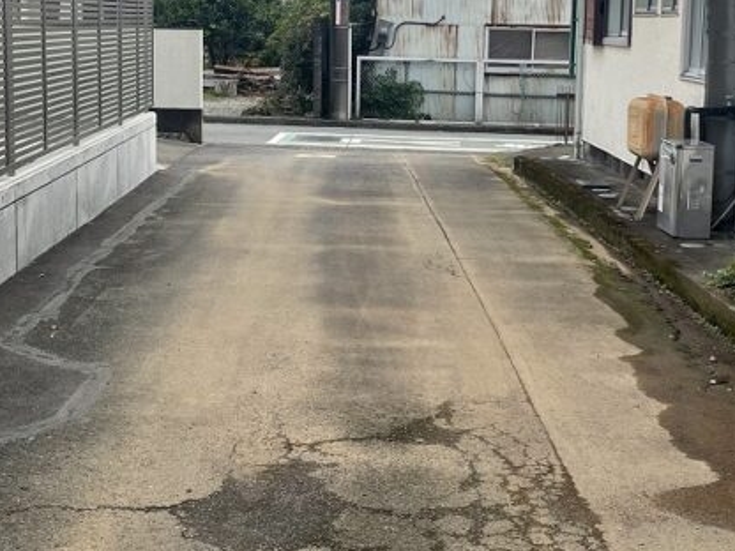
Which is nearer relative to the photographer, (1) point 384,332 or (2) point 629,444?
(2) point 629,444

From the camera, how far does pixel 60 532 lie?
494cm

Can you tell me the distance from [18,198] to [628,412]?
5239mm

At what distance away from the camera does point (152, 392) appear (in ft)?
22.4

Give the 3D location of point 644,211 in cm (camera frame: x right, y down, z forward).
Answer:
(265, -63, 1242)

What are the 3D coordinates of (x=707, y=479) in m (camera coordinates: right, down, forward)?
(1.50, 0.89, 5.78)

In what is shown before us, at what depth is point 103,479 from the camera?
18.1 ft

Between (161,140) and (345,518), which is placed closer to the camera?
(345,518)

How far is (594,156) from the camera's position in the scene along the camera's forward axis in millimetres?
18065

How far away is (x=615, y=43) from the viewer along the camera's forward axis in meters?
16.6

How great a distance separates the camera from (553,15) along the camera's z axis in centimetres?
2992

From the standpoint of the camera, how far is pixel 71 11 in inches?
476

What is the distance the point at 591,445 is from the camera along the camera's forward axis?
622 cm

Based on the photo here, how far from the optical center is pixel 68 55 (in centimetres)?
1190

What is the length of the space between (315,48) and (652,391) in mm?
21291

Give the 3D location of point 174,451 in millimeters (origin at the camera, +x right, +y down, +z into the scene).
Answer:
(-879, 792, 5908)

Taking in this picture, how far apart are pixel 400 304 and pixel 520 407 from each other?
2529 mm

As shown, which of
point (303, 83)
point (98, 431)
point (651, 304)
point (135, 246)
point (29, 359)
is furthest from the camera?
point (303, 83)

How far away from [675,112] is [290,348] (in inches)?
248

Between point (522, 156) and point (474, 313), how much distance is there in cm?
1047

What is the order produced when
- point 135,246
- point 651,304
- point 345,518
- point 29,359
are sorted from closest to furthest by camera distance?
point 345,518, point 29,359, point 651,304, point 135,246

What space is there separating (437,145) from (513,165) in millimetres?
4719

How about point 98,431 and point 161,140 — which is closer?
point 98,431
